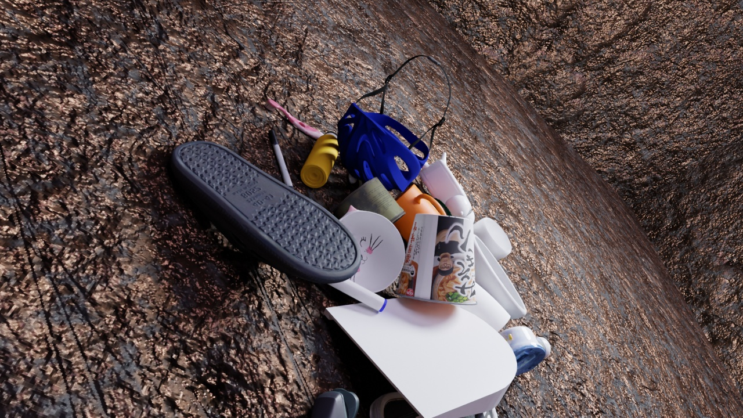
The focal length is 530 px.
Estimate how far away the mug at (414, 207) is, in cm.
93.4
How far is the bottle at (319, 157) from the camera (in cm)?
88.6
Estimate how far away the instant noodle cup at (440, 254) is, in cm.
79.5
